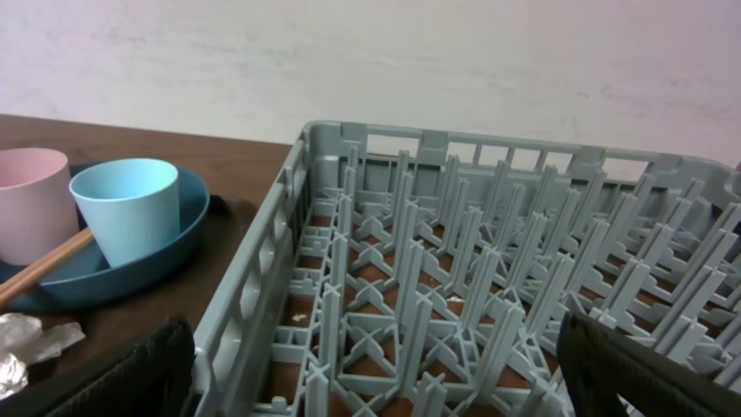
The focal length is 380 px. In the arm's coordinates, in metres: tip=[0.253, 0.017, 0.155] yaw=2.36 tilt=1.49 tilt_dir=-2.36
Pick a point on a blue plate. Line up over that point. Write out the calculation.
Blue plate: at (83, 283)
Where the gripper would land: below the image
Gap right in the image ≈ -0.192 m
Gap up in the image ≈ 0.135 m
Image right, in the arm's axes = (cos(yaw), sin(yaw)) = (cos(2.36), sin(2.36)) = (-0.710, 0.704)
Image up, in the arm's axes = (-sin(yaw), cos(yaw)) = (-0.704, -0.710)
Move = gap right × image right + gap up × image up = -0.192 × (-0.710, 0.704) + 0.135 × (-0.704, -0.710) = (0.041, -0.231) m
New position = tip + move = (0.253, 0.017) + (0.041, -0.231) = (0.294, -0.214) m
Length of the move = √(0.041² + (-0.231)²) = 0.235 m
Already lined up (within 0.02 m)? 0.235 ≥ 0.02, so no
